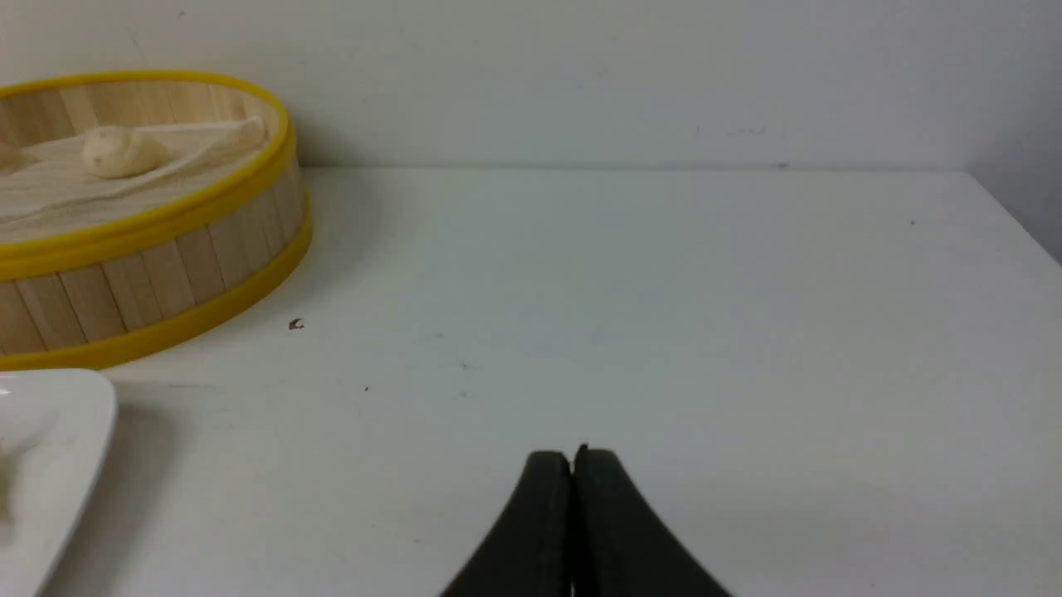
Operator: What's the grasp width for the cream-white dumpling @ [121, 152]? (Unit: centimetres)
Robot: About 3.4 cm across.
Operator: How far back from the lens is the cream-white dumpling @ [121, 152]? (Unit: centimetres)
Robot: Around 50.1 cm.
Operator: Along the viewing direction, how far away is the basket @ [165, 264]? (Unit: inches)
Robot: Depth: 15.1 in.
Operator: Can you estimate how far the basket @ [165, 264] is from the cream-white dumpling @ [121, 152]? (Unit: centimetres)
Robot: Roughly 16.9 cm in a straight line.
